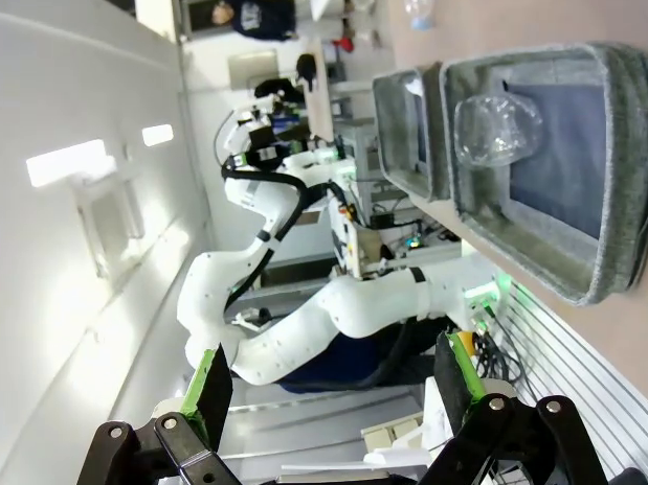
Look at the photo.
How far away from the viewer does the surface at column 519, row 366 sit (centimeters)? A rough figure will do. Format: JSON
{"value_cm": 74}
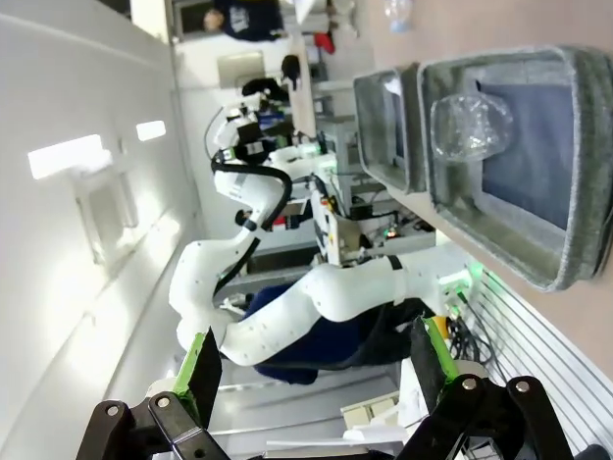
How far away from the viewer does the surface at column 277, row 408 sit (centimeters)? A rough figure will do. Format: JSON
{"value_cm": 358}
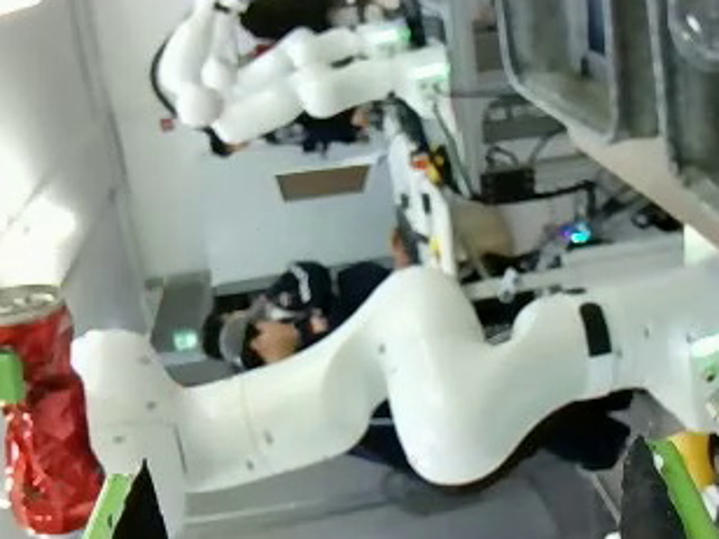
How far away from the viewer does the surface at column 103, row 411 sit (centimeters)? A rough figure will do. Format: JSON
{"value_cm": 74}
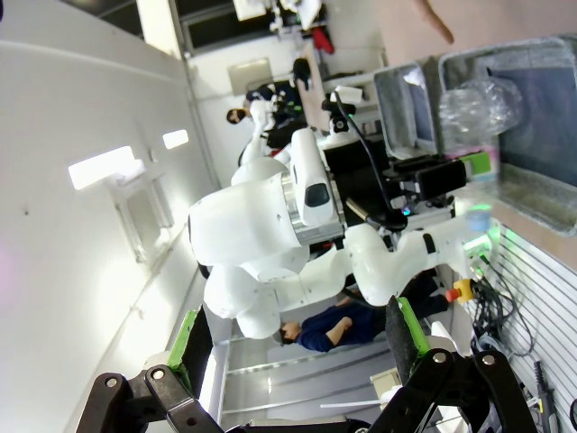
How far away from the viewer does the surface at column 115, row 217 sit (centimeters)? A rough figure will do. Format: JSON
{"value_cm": 239}
